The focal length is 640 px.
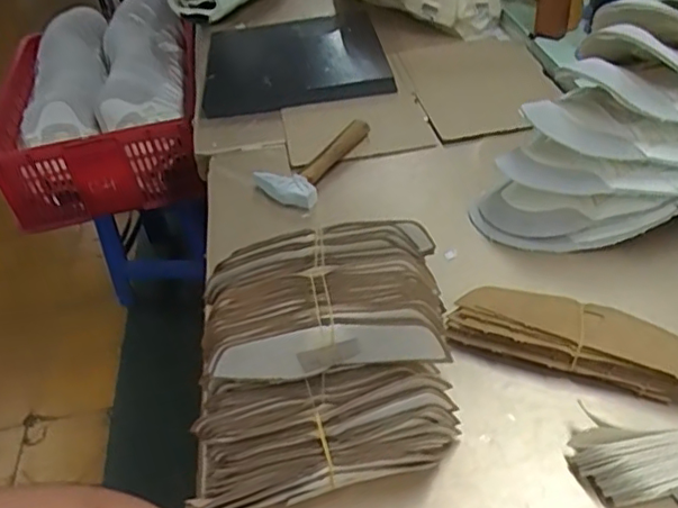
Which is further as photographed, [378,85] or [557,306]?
[378,85]

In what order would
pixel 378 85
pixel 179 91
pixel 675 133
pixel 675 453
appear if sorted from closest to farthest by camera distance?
pixel 675 453 → pixel 675 133 → pixel 378 85 → pixel 179 91

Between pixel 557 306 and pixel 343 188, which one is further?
pixel 343 188

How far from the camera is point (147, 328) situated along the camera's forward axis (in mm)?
1759

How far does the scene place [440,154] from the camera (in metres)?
0.864

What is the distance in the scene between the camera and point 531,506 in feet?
1.577

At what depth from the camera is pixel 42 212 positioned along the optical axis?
124.3cm

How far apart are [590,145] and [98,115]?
104.4cm

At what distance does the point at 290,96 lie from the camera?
0.988 meters

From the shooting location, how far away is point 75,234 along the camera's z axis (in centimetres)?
191.3

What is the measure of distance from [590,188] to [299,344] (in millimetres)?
354

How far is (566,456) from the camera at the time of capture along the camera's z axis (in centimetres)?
50.2

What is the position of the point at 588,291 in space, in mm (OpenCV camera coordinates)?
(250, 38, 640)

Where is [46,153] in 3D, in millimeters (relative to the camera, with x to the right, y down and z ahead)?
(-546, -188, 1194)

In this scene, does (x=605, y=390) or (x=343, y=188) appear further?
(x=343, y=188)

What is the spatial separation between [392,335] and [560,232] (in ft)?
0.928

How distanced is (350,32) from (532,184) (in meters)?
0.589

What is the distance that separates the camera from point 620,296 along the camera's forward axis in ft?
2.073

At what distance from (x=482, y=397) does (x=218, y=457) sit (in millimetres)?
229

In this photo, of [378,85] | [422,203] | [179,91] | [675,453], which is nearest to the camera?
[675,453]

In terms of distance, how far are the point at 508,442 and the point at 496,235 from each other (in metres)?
0.265

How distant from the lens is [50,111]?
1.334 m

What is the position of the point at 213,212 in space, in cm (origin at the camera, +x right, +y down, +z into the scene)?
(-17.1, -5.6, 86.7)
